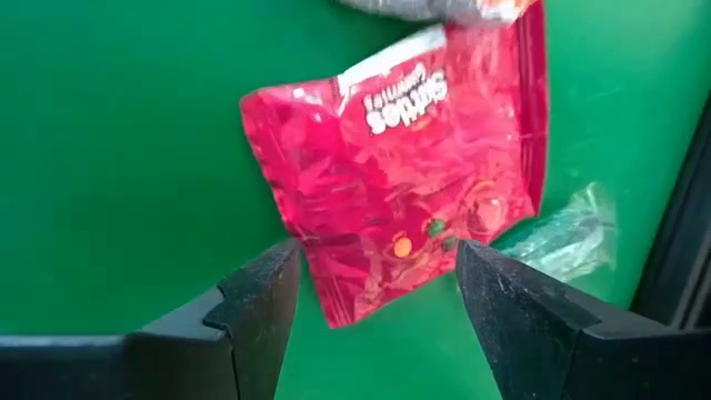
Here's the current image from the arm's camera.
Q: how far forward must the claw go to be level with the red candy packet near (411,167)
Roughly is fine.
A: 1 cm
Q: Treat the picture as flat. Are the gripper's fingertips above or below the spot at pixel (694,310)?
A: above
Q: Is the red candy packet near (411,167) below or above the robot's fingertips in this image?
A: above
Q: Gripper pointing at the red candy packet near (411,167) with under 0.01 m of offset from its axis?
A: no
